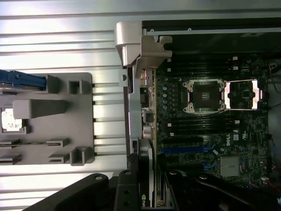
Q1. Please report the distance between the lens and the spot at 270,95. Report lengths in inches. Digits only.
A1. 15.2

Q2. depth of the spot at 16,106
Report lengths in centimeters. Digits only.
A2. 25.0

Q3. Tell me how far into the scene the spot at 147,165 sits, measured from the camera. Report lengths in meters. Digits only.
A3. 0.144

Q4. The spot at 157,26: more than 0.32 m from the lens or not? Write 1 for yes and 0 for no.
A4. 0

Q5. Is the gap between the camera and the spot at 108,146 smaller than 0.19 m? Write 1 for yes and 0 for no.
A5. 0

